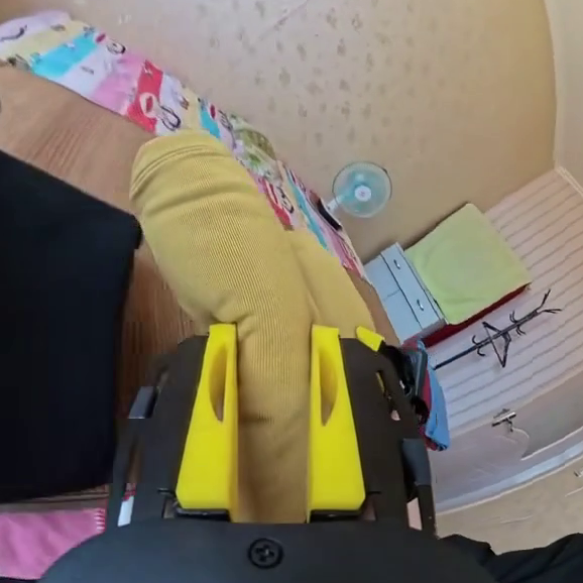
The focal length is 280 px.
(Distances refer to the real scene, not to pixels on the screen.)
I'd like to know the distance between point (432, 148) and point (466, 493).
2.69 meters
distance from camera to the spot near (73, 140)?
0.40 meters
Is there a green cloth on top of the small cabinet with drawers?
Yes, a light green cloth covers the top of the cabinet.
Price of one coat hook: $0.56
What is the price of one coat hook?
One coat hook costs $0.56.
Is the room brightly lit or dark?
Brightly lit
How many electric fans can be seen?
One
